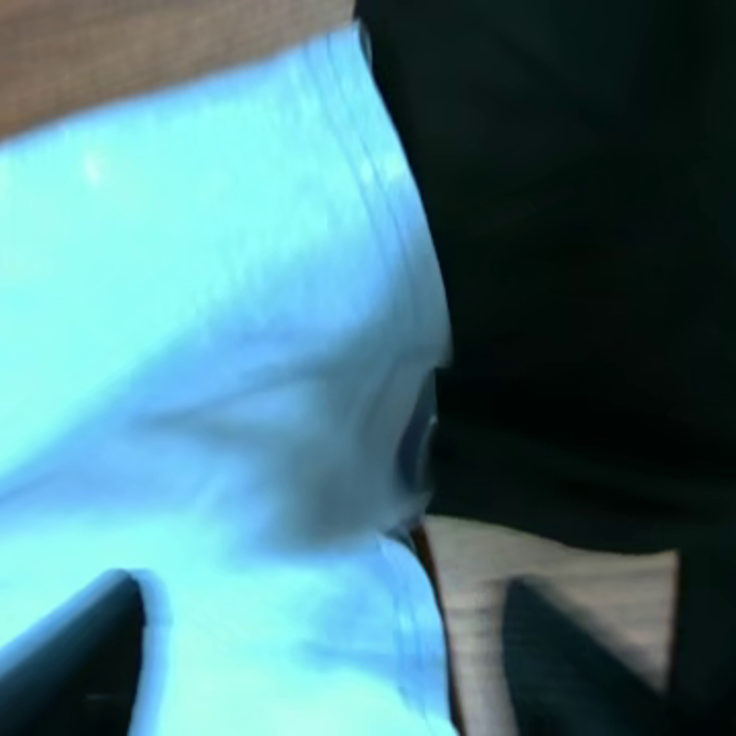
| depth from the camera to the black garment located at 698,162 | 16.9 cm |
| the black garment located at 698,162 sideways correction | 9.6 cm to the right |
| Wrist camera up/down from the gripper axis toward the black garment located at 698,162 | up |
